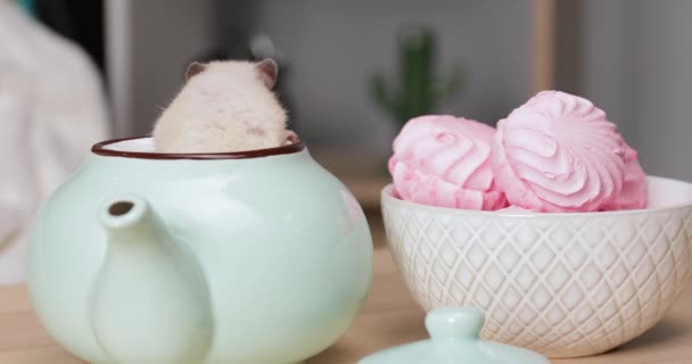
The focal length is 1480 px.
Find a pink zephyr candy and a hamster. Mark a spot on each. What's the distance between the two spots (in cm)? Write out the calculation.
Pink zephyr candy: at (559, 155), depth ≈ 63.5 cm
Hamster: at (224, 110), depth ≈ 63.2 cm
Difference across the image ≈ 14.4 cm
Depth difference = 63.5 - 63.2 = 0.3 cm
Total distance = √(difference across the image² + depth difference²) = √(14.4² + 0.3²) = 14.4 cm
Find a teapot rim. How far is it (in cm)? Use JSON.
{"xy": [194, 155], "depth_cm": 60.5}
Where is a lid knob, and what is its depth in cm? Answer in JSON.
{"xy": [454, 323], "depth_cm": 55.3}
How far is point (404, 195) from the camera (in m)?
0.69
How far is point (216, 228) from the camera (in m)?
0.59
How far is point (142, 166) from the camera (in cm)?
60.8
